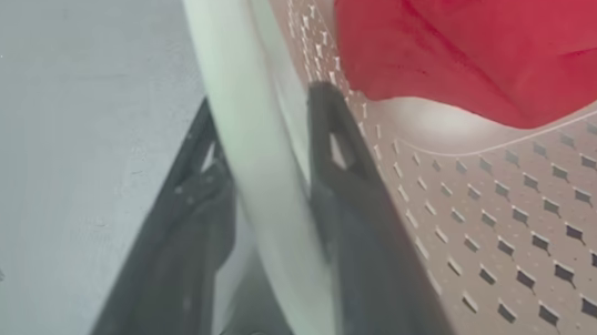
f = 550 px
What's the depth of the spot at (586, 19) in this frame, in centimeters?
20.8 cm

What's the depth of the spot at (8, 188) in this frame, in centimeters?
46.2 cm

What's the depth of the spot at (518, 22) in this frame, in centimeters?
21.6 cm

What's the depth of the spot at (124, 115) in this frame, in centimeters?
44.3 cm

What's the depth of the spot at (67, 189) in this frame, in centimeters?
46.4 cm

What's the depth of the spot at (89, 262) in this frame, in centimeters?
48.7 cm

